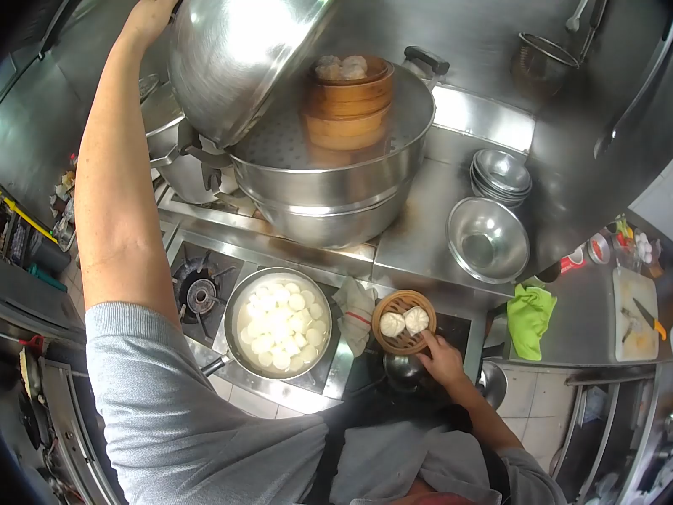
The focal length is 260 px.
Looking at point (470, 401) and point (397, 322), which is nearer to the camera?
point (470, 401)

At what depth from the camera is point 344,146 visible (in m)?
0.397

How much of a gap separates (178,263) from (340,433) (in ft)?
2.752

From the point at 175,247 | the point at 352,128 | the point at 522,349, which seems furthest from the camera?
the point at 175,247

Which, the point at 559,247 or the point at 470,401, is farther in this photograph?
the point at 559,247

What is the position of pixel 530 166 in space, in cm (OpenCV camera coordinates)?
(51.1, -22.9, 51.7)

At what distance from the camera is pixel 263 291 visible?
697 millimetres

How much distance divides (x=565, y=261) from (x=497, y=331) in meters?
0.501

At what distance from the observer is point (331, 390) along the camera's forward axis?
2.038 feet

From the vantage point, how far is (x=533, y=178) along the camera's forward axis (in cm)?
50.8

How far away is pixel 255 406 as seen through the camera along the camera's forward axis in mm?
1178

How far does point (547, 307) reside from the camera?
0.493 meters

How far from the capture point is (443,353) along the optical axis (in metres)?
0.526

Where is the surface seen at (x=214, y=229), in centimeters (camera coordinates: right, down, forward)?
(-43.1, -8.1, 84.4)

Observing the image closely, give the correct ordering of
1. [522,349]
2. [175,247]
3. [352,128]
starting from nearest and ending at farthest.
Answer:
[352,128]
[522,349]
[175,247]

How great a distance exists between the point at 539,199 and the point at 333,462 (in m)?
0.682

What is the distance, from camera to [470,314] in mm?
672

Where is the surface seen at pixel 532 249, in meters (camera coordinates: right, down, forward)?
(0.459, -0.007, 0.481)

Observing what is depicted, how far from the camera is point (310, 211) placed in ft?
1.771

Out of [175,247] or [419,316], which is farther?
[175,247]

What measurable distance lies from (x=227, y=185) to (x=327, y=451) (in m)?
0.714

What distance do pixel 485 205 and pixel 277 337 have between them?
611 millimetres

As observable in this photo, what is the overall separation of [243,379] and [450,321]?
630mm
